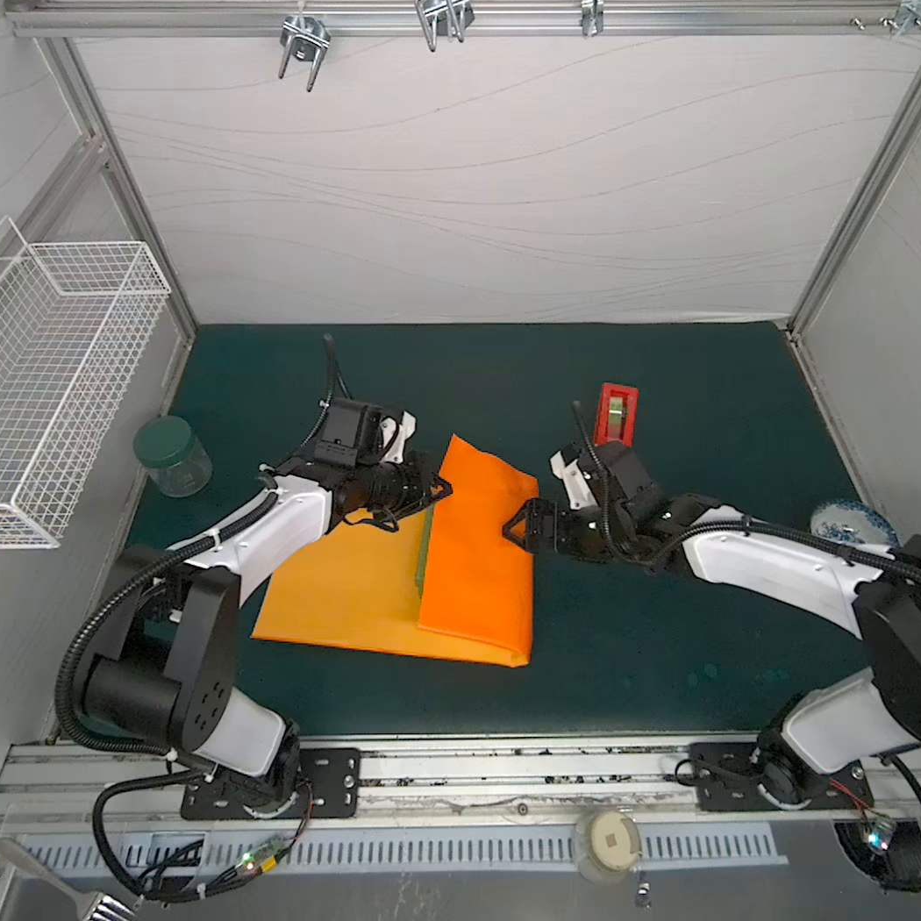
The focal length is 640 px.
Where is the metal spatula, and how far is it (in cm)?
(95, 905), 67.0 cm
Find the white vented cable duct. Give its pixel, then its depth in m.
(99, 852), 0.677 m
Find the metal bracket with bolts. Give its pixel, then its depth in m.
(912, 15), 0.788 m
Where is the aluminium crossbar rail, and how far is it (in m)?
(24, 18), 0.793 m
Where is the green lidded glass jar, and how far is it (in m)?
(168, 448), 0.931 m
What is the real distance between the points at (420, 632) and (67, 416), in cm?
45.0
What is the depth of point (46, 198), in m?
0.843
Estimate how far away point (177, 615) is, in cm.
49.4
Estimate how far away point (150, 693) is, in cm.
44.4
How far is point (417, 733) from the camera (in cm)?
80.0
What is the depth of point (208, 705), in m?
0.459
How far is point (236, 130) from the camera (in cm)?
96.7
